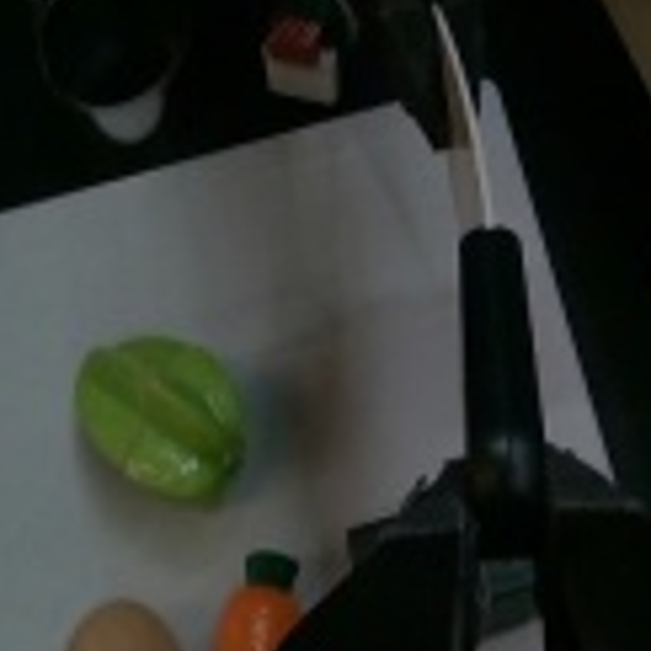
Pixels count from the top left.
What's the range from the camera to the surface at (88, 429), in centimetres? 36.4 centimetres
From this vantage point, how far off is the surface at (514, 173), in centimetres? 42.0 centimetres
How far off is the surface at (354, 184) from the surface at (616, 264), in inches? 5.3 inches
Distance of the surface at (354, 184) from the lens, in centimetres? 43.5 centimetres
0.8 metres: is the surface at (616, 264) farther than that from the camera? No
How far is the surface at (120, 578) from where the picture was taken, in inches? 14.3 inches
